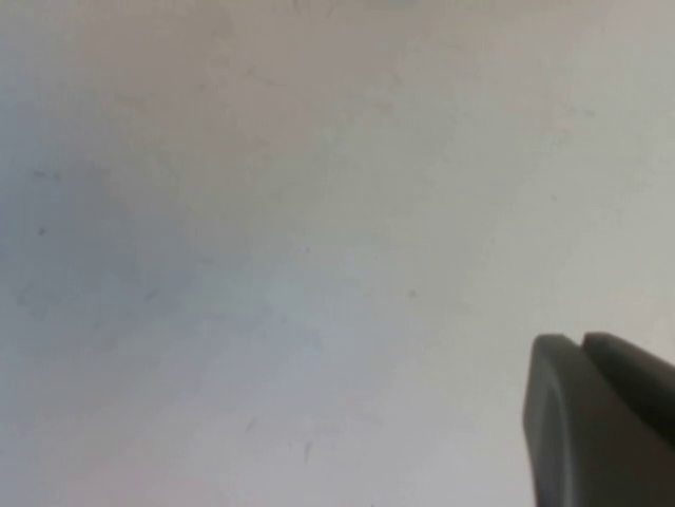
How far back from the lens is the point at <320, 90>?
Approximately 29.9cm.
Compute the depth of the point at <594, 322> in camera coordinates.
It's about 29.0cm away.
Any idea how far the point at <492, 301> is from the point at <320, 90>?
12.5cm
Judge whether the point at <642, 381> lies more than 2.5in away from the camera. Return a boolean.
True
